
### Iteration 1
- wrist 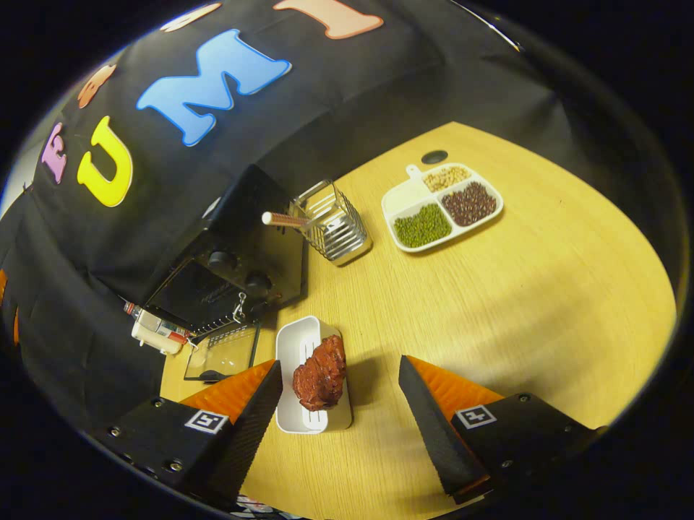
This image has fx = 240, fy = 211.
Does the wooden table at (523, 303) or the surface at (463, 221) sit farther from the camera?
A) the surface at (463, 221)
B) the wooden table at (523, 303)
A) the surface at (463, 221)

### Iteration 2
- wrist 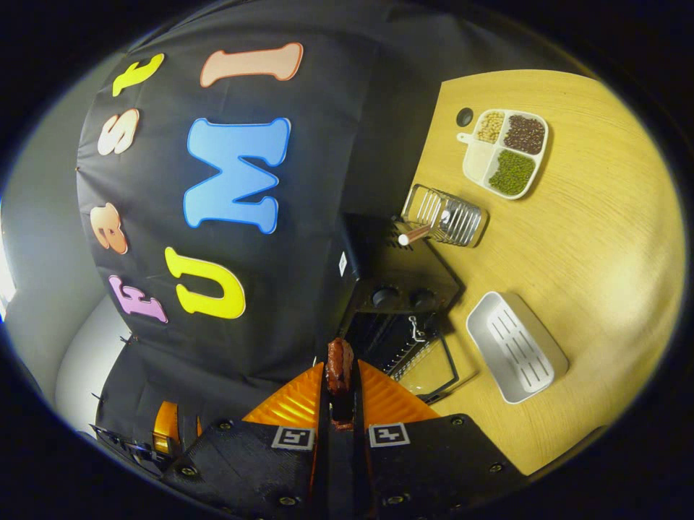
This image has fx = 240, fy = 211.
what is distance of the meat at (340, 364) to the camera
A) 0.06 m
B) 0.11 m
B) 0.11 m
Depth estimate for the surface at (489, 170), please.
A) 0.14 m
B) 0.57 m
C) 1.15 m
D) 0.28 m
D) 0.28 m
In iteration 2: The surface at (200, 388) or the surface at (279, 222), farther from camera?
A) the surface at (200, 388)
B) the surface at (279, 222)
A) the surface at (200, 388)
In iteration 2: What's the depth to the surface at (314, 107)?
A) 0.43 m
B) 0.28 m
A) 0.43 m

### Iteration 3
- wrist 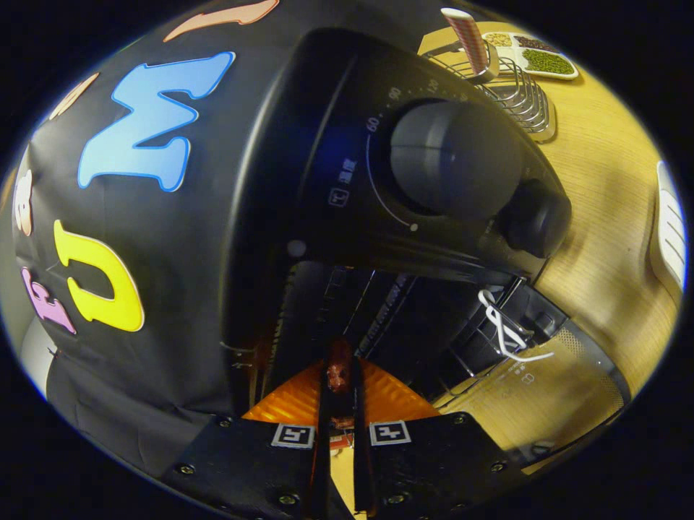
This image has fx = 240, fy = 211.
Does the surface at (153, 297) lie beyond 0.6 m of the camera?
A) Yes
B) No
B) No
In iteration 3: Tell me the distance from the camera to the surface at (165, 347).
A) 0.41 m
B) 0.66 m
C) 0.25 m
A) 0.41 m
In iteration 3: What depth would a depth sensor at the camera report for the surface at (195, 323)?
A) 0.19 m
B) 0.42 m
B) 0.42 m

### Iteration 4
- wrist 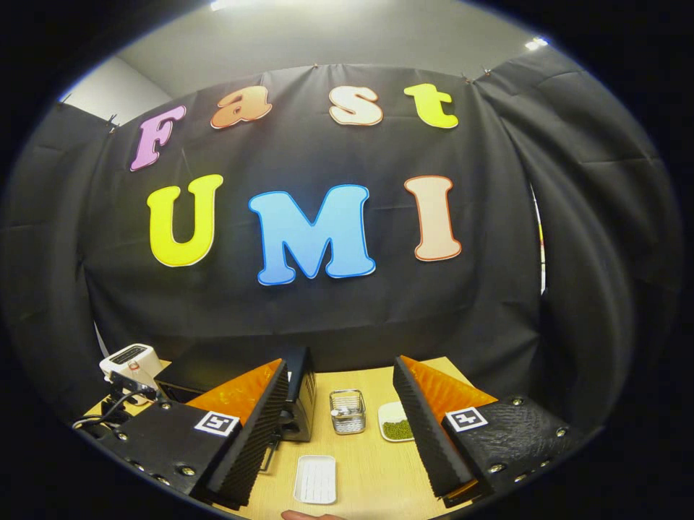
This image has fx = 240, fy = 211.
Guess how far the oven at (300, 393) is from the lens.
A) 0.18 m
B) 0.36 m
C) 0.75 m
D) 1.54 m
B) 0.36 m
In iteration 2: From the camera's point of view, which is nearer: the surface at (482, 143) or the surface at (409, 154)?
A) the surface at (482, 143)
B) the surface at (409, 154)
A) the surface at (482, 143)
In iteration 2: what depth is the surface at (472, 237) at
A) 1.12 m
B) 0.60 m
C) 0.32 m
C) 0.32 m
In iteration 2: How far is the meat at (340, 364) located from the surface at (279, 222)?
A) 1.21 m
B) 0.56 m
B) 0.56 m
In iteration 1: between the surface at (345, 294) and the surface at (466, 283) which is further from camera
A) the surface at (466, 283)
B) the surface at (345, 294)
B) the surface at (345, 294)
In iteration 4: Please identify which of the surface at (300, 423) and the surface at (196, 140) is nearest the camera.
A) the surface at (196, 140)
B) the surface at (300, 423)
B) the surface at (300, 423)
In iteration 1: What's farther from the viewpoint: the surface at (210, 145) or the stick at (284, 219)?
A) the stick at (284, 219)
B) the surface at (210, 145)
B) the surface at (210, 145)
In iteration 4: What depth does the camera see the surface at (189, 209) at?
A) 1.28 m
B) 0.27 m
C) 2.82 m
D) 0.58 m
D) 0.58 m
